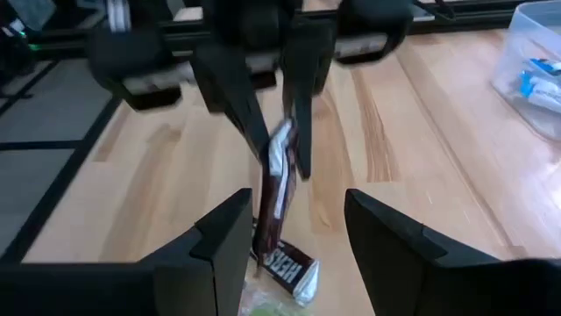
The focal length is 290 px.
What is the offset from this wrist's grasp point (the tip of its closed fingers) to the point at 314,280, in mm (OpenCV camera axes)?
(14, 66, 87)

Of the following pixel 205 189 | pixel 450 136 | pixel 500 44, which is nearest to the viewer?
pixel 205 189

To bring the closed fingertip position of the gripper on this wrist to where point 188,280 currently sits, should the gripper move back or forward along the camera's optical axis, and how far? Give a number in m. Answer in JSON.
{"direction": "back", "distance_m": 0.066}

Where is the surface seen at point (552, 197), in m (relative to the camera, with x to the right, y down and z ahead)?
(0.225, 0.033, 0.232)

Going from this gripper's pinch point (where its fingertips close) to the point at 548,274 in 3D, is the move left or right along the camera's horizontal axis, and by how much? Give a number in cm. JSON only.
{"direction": "right", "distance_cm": 2.5}

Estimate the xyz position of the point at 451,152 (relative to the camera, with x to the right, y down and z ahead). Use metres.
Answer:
(0.167, -0.006, 0.273)

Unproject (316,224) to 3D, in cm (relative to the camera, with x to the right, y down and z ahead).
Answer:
(3.1, 5.3, 23.1)

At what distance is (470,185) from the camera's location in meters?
0.245

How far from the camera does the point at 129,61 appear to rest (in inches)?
5.98

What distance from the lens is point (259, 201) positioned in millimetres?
251

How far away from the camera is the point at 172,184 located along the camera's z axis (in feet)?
0.885

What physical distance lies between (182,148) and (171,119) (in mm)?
56

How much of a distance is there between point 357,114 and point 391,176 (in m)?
0.092

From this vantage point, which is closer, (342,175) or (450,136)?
(342,175)

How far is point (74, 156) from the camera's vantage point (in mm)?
306

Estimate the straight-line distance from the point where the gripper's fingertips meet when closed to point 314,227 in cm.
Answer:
12.7

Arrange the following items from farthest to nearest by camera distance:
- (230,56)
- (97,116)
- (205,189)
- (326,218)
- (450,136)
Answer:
(97,116) → (450,136) → (205,189) → (326,218) → (230,56)

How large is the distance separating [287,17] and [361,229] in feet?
0.440

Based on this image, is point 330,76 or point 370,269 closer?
point 370,269

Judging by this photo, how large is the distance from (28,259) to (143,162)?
118mm

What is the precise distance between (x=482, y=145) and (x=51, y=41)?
2.139 ft

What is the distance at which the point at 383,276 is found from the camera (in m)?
0.079

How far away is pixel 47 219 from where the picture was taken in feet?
0.826

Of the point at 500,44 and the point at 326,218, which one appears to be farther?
the point at 500,44

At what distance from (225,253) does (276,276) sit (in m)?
0.146

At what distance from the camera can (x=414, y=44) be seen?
421 millimetres

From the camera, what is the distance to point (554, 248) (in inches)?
8.01
